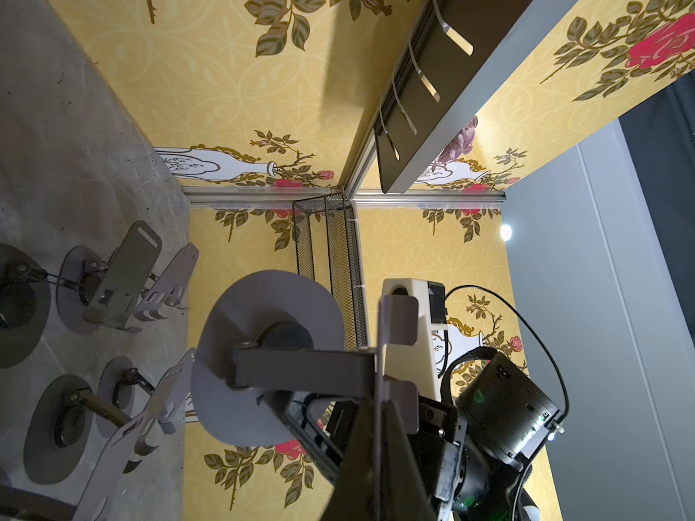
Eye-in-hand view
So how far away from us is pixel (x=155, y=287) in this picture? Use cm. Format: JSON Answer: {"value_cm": 32.4}
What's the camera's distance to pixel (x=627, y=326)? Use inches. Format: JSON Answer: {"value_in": 56.4}
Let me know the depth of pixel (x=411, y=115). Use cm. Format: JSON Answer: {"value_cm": 36.6}
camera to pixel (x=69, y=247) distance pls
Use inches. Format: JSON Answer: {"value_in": 12.2}
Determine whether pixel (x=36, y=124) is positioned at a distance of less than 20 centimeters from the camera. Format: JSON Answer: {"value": false}
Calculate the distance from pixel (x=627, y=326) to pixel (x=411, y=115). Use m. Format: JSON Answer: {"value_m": 1.832}
